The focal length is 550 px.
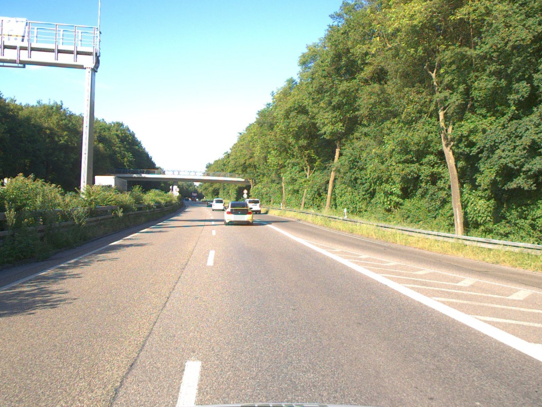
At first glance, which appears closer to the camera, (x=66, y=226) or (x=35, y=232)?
(x=35, y=232)

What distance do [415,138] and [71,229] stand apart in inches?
678

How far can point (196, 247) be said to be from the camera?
17816 millimetres

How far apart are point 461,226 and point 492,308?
1641 cm

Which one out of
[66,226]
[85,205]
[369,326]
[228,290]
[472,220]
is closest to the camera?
[369,326]

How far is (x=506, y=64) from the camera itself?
62.3 feet

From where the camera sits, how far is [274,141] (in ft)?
213

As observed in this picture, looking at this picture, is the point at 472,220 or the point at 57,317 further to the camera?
the point at 472,220

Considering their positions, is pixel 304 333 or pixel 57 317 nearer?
pixel 304 333

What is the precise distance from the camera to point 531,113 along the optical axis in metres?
19.3

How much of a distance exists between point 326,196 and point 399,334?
44.8m

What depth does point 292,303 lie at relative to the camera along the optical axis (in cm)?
830

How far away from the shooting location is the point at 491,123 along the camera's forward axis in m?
20.3

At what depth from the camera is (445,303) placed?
27.6 ft

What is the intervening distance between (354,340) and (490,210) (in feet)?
64.2

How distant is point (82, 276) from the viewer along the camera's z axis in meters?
10.8

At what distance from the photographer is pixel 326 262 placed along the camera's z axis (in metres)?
14.1

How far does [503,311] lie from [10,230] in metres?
10.6

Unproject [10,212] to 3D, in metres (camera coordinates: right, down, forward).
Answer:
(-6.18, 0.20, 12.81)

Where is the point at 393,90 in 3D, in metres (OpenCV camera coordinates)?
(7.02, -6.18, 31.60)

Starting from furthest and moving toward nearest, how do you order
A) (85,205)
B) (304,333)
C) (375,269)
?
(85,205)
(375,269)
(304,333)

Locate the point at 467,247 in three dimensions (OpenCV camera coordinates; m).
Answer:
(6.77, 1.42, 19.03)

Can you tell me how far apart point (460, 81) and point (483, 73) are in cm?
169
